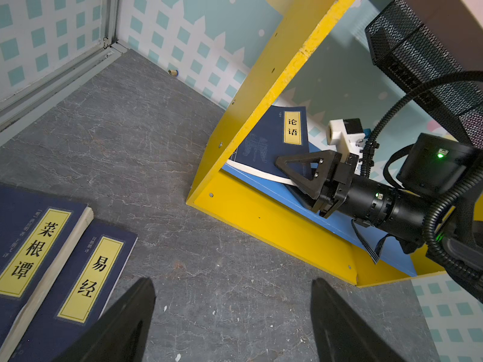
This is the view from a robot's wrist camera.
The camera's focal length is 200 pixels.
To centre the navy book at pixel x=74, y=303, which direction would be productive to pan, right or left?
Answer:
left
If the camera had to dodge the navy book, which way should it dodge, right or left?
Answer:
right
